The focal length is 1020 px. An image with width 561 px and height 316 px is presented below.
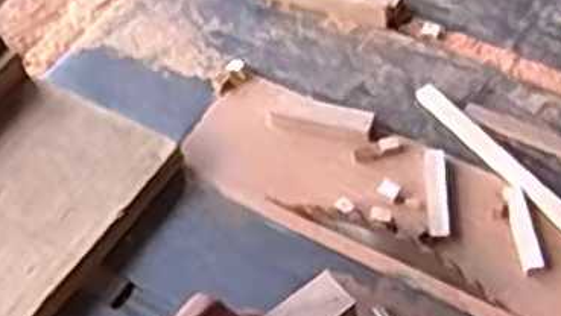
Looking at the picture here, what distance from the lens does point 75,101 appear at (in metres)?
0.970

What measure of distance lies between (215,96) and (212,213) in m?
0.127

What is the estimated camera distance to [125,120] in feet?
3.090

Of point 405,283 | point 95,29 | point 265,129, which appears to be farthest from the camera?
point 95,29

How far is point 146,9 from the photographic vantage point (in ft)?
3.527

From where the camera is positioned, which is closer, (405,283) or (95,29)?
(405,283)

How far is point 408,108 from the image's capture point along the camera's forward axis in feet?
3.131

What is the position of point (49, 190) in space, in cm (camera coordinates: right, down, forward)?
(-19.7, 2.8, 90.5)

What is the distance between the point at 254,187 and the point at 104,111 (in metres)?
0.159

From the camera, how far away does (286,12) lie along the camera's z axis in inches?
40.93

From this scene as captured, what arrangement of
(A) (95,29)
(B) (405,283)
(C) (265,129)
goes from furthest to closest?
(A) (95,29) > (C) (265,129) > (B) (405,283)

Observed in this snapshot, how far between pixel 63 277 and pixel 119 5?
34.6 cm

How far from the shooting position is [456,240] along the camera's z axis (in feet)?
2.813

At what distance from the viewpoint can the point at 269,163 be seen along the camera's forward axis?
36.44 inches

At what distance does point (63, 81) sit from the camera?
101.5cm

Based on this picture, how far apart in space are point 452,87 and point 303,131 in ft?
0.493

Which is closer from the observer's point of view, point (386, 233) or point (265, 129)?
point (386, 233)

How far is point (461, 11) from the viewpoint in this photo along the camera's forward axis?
102.2 cm

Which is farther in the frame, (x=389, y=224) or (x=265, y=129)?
(x=265, y=129)

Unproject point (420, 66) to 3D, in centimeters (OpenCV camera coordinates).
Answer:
(13.5, -8.9, 98.3)

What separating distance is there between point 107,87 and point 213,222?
0.193 meters

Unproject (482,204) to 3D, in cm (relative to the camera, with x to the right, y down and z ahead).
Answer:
(17.5, 4.0, 87.3)

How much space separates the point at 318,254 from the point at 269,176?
0.091 m
